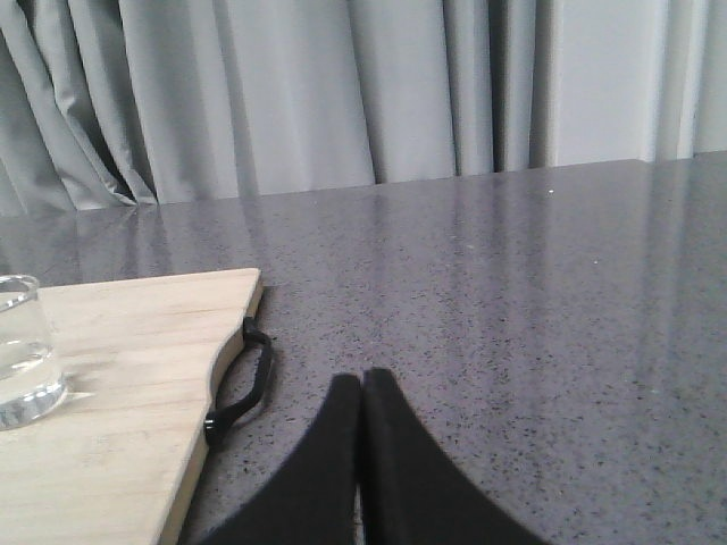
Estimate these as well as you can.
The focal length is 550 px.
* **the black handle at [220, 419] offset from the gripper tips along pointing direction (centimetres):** 12.2
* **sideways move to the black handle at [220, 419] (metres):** 0.068 to the left
